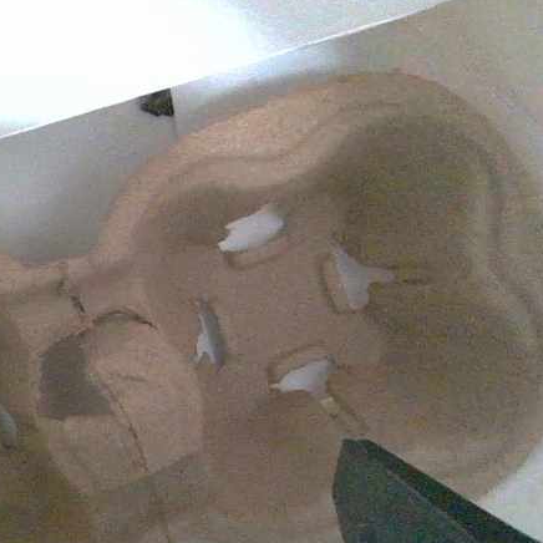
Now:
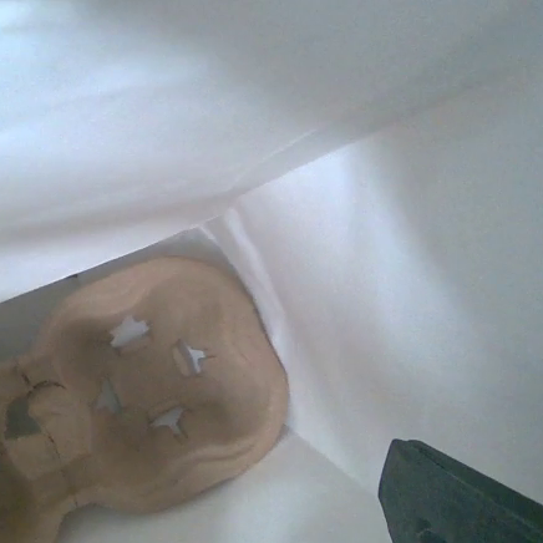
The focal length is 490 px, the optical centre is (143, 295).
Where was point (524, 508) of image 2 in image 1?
on the gripper
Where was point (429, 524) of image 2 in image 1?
on the gripper
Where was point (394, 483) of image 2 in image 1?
on the gripper
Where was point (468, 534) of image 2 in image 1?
on the gripper
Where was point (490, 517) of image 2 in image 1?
on the gripper
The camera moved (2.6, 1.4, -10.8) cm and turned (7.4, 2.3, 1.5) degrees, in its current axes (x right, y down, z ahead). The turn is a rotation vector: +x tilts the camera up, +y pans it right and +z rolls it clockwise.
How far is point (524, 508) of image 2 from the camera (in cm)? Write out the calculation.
Same point in image 1: it moves with the camera, so can't triangulate
Depth by eye ~ 6.4 cm
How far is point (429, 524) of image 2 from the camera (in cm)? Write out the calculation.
Same point in image 1: it moves with the camera, so can't triangulate
Depth by eye ~ 7.9 cm
